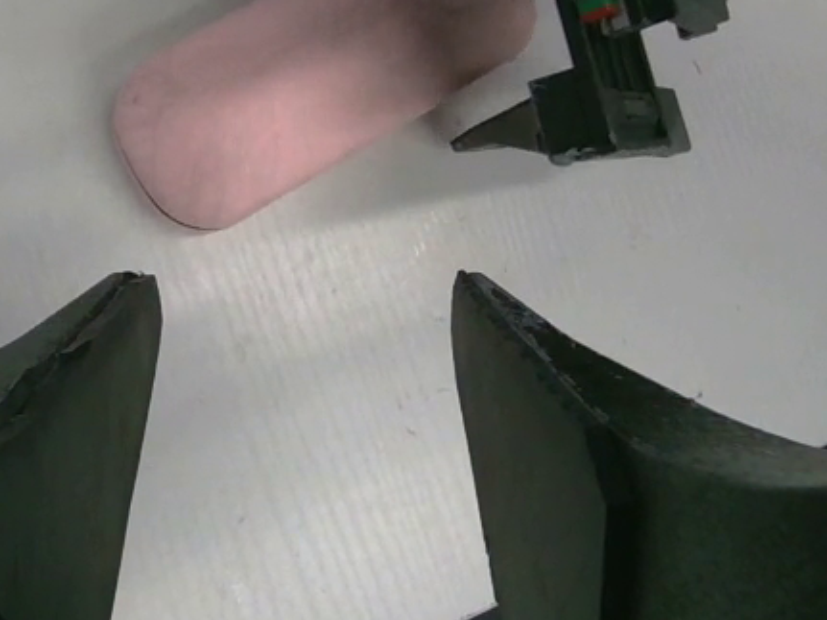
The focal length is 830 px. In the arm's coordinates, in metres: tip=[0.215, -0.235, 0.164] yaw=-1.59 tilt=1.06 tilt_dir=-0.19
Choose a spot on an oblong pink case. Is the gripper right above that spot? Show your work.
Oblong pink case: pixel (336, 60)
Spot straight below the gripper: (204, 324)
Gap right in the image: about 0.040 m
Gap up in the image: about 0.091 m
Image right, in the arm's axes = (cos(yaw), sin(yaw)) = (cos(-1.59), sin(-1.59)) = (-0.019, -1.000)
Image up, in the arm's axes = (-sin(yaw), cos(yaw)) = (1.000, -0.019)
Move = gap right * image right + gap up * image up = 0.040 * (-0.019, -1.000) + 0.091 * (1.000, -0.019) = (0.090, -0.042) m
Goal = tip + move = (0.215, -0.235) + (0.090, -0.042) = (0.305, -0.277) m
Distance to move = sqrt(0.090^2 + (-0.042)^2) = 0.099 m
Lined up (within 0.02 m)? 0.099 >= 0.02, so no
